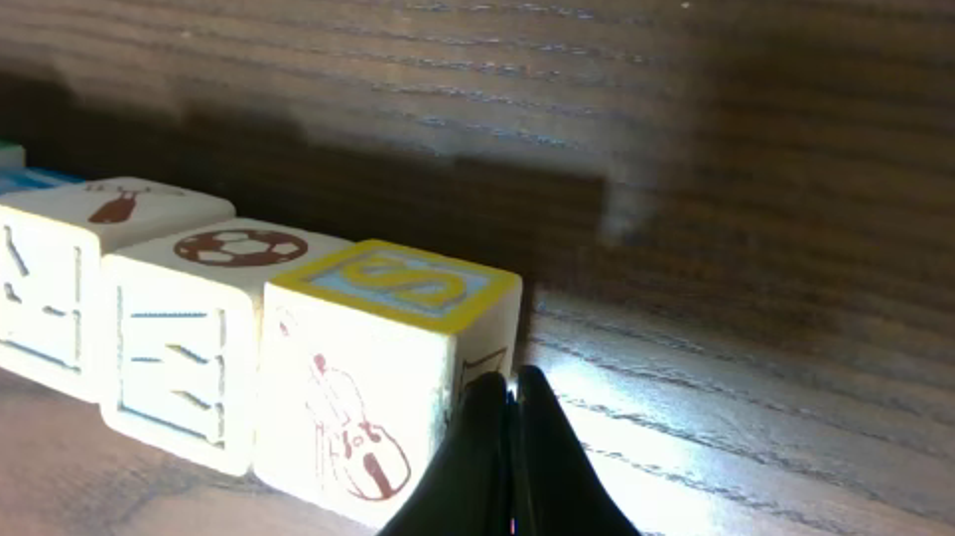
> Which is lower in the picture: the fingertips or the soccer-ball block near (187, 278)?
the fingertips
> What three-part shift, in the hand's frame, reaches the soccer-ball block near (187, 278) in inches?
1.7 to the left, 0.9 up, 0.2 forward
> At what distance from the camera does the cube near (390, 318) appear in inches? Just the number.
3.2
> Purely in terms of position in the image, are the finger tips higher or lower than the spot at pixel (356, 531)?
higher
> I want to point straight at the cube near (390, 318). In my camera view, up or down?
up
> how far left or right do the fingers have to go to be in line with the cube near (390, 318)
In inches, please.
0.5 to the left
